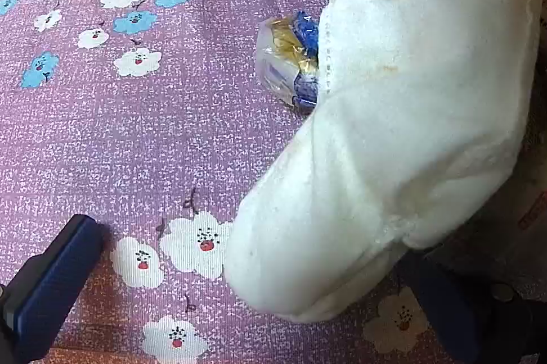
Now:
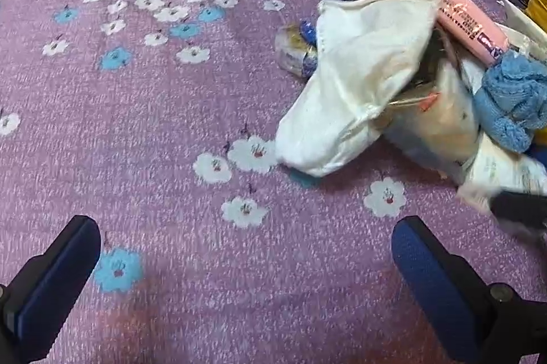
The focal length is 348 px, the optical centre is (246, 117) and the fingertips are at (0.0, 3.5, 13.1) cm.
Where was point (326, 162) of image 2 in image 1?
[301, 311]
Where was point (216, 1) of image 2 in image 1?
out of view
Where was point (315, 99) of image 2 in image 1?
[299, 185]
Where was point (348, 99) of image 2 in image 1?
[361, 197]
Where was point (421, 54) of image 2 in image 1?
[524, 111]
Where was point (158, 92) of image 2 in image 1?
[79, 126]
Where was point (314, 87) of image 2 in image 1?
[301, 157]
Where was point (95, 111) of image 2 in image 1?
[3, 153]
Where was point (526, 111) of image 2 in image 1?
out of view
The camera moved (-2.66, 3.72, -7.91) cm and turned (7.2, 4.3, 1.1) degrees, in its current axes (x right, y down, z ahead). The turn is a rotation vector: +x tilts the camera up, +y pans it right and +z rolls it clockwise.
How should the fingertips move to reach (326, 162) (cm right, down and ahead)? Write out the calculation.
Same point in image 1: (301, 311)
Lens distortion: significant, but it mostly cancels in the depth
With the camera's turn undone = (301, 311) rotated by (-7.2, -4.3, -1.1) degrees = (282, 370)
Disparity in y = 370 - 162 = 208 px
Pixels from centre = 370 - 117 = 253 px
Depth = (focal length * move down - pixels from centre * move ahead) / disparity = (348 * 3.72 - 253 * (-7.91)) / 208 = (1294.56 - (-2001.23)) / 208 = 3295.79 / 208 = 15.8 cm
Right of the camera = (x - centre x) * depth / focal length = (326 - 246) * 15.8 / 348 = 3.6 cm
Down from the camera = (y - centre y) * depth / focal length = (162 - 117) * 15.8 / 348 = 2.0 cm
Offset = (right, down, depth) - fingertips = (3.6, 2.0, 15.8) - (0.0, 3.5, 13.1) = (3.6, -1.5, 2.7) cm
Is that point where the fingertips would close? no
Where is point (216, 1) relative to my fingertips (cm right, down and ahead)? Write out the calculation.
Same point in image 1: out of view, so can't triangulate
Depth: about 27.6 cm
Right of the camera: about -2.5 cm
Down from the camera: about -9.6 cm
Offset = (right, down, depth) - fingertips = (-2.5, -9.6, 27.6) - (0.0, 3.5, 13.1) = (-2.5, -13.1, 14.5) cm
Is that point where the fingertips would close? no
